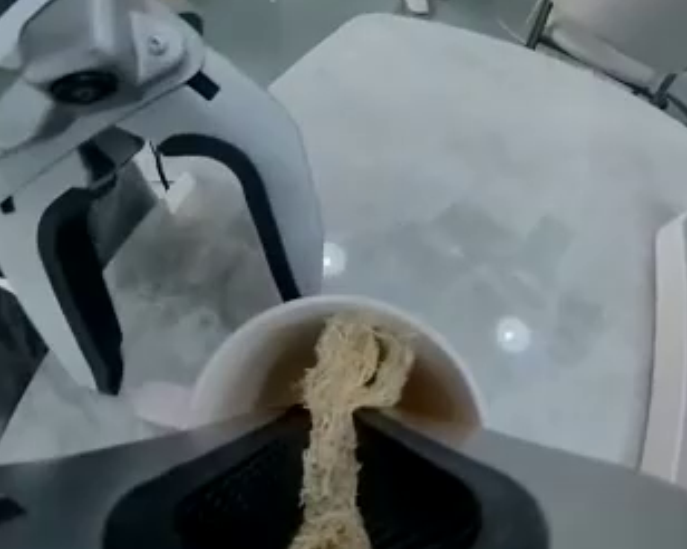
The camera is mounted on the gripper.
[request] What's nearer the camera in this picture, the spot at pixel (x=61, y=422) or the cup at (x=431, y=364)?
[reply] the cup at (x=431, y=364)
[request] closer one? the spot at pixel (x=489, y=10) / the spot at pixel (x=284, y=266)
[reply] the spot at pixel (x=284, y=266)
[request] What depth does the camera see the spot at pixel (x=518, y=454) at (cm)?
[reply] 6.7 cm
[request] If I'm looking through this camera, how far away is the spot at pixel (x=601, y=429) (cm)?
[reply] 16.8 cm
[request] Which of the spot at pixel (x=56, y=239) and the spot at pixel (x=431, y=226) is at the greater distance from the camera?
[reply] the spot at pixel (x=431, y=226)
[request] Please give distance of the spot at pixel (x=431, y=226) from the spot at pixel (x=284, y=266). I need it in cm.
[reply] 11.7 cm
